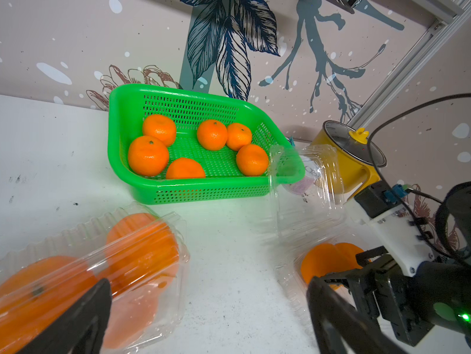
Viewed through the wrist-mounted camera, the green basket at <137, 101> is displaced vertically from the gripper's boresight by 2.4 cm up.
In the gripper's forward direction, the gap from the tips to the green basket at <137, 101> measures 38.7 cm.
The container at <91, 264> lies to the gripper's left.
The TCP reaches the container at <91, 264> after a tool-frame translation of 9.2 cm left, 4.5 cm down and 4.8 cm forward.
